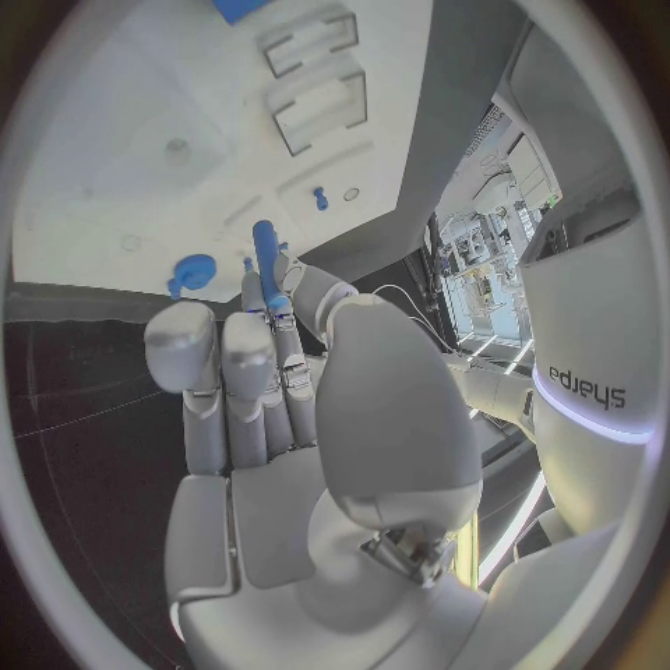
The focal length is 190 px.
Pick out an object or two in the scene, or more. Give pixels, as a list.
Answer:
- peg [267, 257]

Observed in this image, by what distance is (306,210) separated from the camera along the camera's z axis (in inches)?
8.70

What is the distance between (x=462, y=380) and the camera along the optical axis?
0.392 meters

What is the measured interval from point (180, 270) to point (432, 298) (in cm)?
78.0

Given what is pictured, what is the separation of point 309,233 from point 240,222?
0.373 feet

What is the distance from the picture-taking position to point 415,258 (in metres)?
0.722

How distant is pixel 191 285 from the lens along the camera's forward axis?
0.736 feet

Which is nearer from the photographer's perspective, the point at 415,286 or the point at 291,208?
the point at 291,208

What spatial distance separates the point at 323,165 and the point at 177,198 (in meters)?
0.141

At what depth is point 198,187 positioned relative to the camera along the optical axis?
0.126 meters

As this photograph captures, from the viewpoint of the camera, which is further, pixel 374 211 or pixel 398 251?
pixel 398 251

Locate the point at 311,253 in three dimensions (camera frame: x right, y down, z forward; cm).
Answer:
(-3.2, -12.5, 35.2)

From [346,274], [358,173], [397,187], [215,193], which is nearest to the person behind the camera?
[215,193]

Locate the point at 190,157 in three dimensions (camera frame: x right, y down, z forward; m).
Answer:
(-0.103, -0.106, 0.095)

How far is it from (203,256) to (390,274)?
25.68 inches

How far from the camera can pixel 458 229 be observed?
8.301 feet

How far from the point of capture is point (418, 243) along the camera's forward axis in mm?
571

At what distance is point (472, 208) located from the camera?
2.080m
